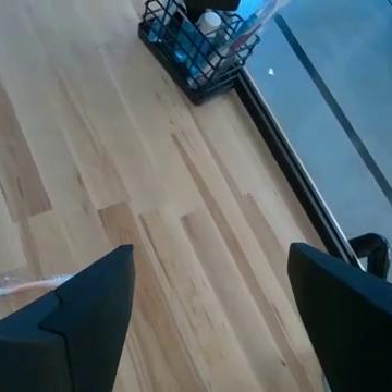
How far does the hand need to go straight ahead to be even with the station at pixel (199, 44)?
16.5in
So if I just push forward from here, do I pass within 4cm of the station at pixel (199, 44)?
No
